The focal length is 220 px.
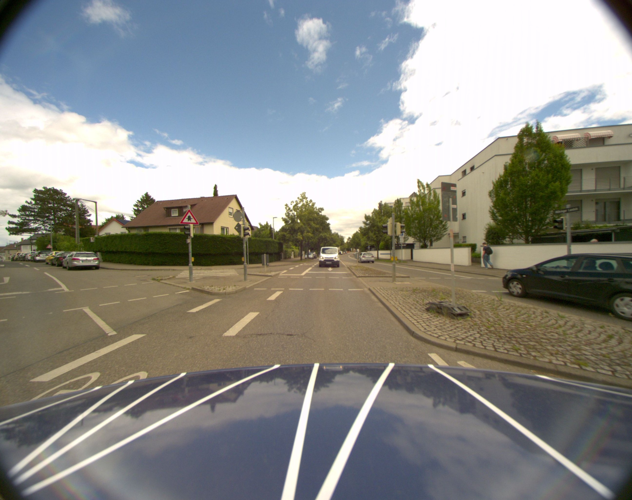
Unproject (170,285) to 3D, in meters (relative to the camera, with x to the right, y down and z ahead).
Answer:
(-7.28, 1.61, 11.02)

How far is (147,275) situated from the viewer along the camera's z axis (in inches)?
605

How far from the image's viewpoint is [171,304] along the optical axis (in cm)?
731

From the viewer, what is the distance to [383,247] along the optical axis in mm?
50731

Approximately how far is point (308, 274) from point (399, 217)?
2800 cm

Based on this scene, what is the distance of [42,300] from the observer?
316 inches

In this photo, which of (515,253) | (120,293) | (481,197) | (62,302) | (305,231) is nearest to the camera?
(62,302)

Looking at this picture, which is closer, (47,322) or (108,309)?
(47,322)

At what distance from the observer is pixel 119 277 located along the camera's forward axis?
1426 centimetres

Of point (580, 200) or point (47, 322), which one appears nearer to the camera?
point (47, 322)

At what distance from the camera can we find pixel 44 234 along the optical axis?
5649 centimetres

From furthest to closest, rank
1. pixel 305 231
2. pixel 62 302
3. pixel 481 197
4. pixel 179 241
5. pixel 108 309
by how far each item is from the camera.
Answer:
pixel 305 231 > pixel 481 197 > pixel 179 241 > pixel 62 302 > pixel 108 309

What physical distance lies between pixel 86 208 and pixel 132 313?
79.6 m

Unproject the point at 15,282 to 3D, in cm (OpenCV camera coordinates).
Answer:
(-1609, 161, 1182)

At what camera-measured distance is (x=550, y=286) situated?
6101 millimetres

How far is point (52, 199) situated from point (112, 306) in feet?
256

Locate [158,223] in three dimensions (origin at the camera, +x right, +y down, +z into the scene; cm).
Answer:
(-2056, -371, 2875)

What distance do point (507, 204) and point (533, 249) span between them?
13.5 ft

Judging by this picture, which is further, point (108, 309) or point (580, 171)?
point (580, 171)

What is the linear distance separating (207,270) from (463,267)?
69.6 feet

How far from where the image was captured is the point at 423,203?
27325 mm

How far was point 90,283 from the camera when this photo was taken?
11.8 m

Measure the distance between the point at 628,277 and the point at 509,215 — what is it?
1341cm
